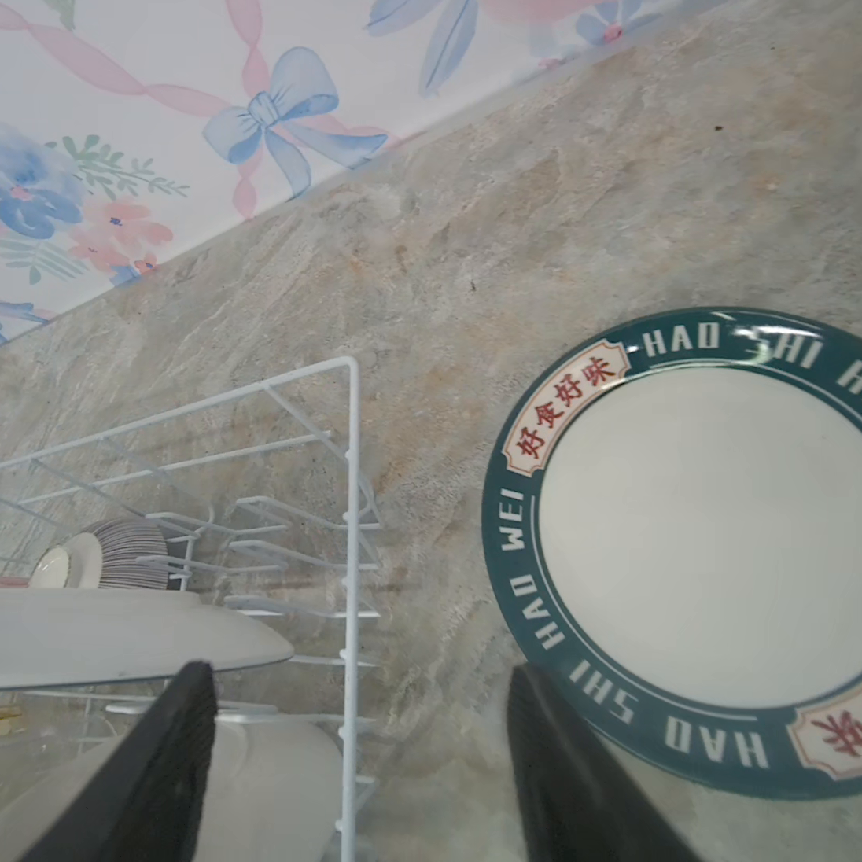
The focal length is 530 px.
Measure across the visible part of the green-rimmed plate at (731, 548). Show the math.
Real size ≈ 19.2 cm
Edges: (672, 773), (846, 331)
Size in the image = √((846 - 672)² + (773 - 331)²) = 475 px
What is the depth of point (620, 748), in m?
0.221
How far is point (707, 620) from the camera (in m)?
0.236
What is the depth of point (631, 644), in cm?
24.5
